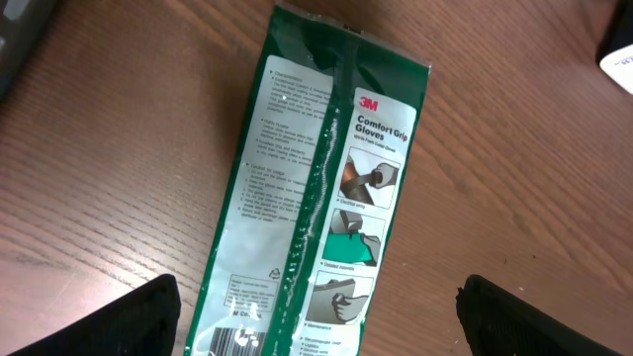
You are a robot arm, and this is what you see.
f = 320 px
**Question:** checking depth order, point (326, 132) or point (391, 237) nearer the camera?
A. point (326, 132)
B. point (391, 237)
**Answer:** A

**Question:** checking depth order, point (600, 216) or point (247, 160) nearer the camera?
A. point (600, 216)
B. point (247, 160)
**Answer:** B

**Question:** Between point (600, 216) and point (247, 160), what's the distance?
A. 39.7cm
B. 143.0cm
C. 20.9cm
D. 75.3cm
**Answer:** A

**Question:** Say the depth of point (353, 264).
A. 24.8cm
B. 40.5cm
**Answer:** A

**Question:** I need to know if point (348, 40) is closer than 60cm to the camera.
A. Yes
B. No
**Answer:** A

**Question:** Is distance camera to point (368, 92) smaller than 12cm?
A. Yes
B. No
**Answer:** B

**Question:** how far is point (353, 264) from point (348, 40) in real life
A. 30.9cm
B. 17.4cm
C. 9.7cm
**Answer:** B

